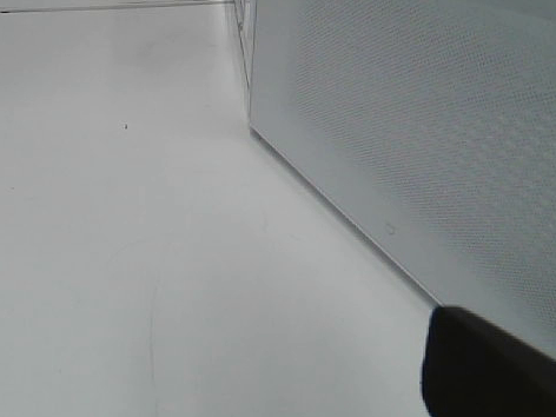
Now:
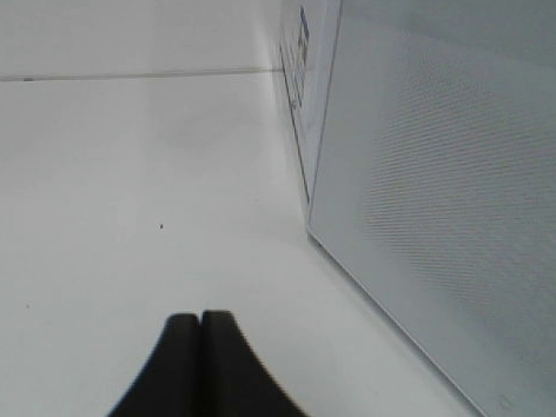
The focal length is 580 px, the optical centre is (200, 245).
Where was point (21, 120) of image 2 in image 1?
[0, 45]
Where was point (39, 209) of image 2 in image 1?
[19, 114]
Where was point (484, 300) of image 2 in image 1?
[373, 146]
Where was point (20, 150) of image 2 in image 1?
[0, 69]
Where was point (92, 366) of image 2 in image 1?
[70, 227]
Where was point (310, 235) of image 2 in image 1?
[251, 129]
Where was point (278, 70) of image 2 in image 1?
[229, 1]
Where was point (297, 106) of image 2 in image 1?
[243, 26]
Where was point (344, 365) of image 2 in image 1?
[275, 220]
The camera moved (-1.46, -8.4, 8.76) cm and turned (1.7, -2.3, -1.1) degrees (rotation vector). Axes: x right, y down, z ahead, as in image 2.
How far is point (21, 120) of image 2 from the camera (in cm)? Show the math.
In image 1: (0, 45)
Lens distortion: small
With the camera's turn undone = (0, 45) rotated by (-1.7, 2.3, 1.1) degrees = (31, 63)
Disparity in y = 63 − 120 = -57 px
Pixels from centre = 63 − 245 = -182 px
Depth = (focal length × move down − pixels from centre × move ahead) / disparity = (580 × (-8.4) − (-182) × 8.76) / (-57) = (-4872 − (-1594.32)) / (-57) = -3277.68 / (-57) = 57.5 cm
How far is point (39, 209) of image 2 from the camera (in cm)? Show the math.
In image 1: (19, 114)
Lens distortion: small
With the camera's turn undone = (19, 114) rotated by (-1.7, 2.3, 1.1) degrees = (48, 130)
Disparity in y = 130 − 209 = -79 px
Pixels from centre = 130 − 245 = -115 px
Depth = (focal length × move down − pixels from centre × move ahead) / disparity = (580 × (-8.4) − (-115) × 8.76) / (-79) = (-4872 − (-1007.4)) / (-79) = -3864.6 / (-79) = 48.9 cm
